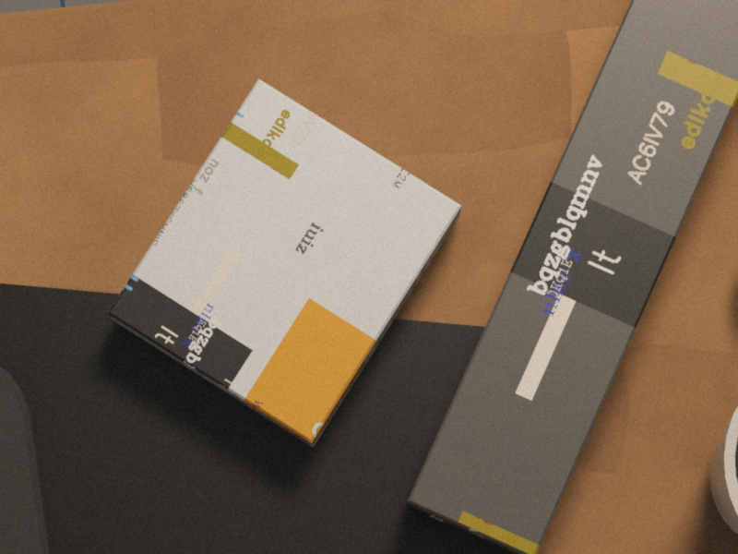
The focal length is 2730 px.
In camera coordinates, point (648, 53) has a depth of 843 millimetres.
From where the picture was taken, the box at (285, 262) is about 847 millimetres away.
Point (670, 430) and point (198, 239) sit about 162 millimetres from each other.
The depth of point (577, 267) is 835 millimetres.
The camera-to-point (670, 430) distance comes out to 870 millimetres.
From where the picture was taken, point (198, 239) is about 848 millimetres away.
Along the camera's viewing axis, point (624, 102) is 841 millimetres out.
